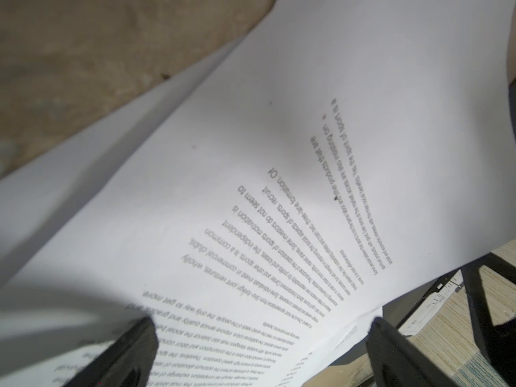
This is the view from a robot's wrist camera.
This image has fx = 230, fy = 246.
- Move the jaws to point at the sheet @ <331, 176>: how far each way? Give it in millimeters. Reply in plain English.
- Along its own axes, the gripper should go toward the sheet @ <331, 176> by 26 mm to the right and 57 mm up.
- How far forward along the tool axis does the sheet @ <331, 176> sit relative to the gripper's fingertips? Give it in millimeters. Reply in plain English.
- The forward distance from the fingertips along the approach axis to the sheet @ <331, 176> is 17 mm.
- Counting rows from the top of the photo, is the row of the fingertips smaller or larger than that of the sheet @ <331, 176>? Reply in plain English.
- The row number is larger for the fingertips.
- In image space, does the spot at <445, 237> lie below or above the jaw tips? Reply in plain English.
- The spot at <445, 237> appears above the jaw tips in the picture.
